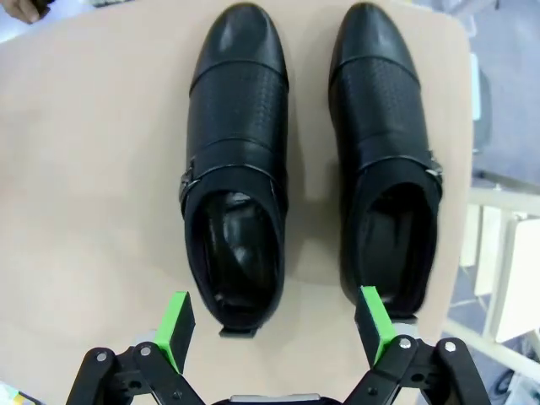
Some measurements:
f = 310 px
[request] How far from the camera would you say point [229, 241] is? In centimeters, please.
[reply] Approximately 21.1 cm.
[request] distance camera point [330, 174]
In centimeters, please.
[reply] Approximately 27.8 cm.
[request] Which is nearer in depth, point [10, 279] or point [432, 39]?
[reply] Point [432, 39].
[request] Report the depth value at point [224, 236]. In centimeters, please.
[reply] Approximately 21.0 cm.
[request] Let me know the depth of point [16, 305]. In centimeters, please.
[reply] Approximately 31.8 cm.
[request] How far do you reckon point [229, 241] is from point [10, 279]? In centimeters, please.
[reply] Approximately 36.1 cm.
[request] What's the depth to point [351, 283]? In centimeters, please.
[reply] Approximately 22.0 cm.
[request] Can you estimate how far point [16, 305] is from point [432, 39]? In centimeters, please.
[reply] Approximately 62.9 cm.
